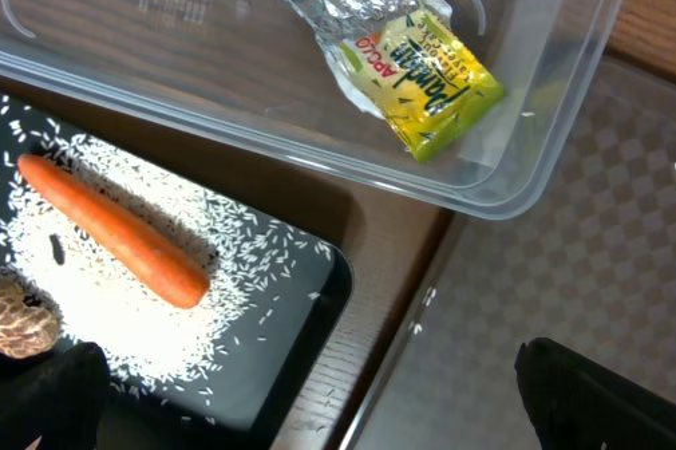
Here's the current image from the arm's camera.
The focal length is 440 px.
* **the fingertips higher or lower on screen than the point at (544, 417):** higher
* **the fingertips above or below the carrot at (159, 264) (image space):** below
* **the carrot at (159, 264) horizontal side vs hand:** left
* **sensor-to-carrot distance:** 26.1 centimetres
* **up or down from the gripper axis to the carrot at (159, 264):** down
